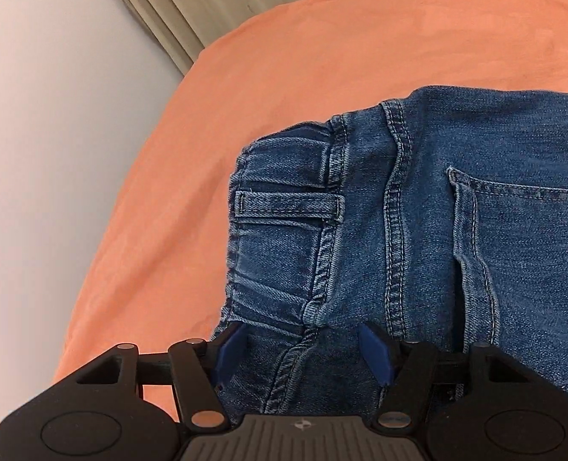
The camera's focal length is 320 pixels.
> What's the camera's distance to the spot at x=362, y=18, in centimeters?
Estimated at 41.4 cm.
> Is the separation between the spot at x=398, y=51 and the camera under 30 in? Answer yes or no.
yes
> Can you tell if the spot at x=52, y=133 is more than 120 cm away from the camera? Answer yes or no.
no
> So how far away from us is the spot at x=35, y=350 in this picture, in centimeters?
Approximately 50.1 cm.
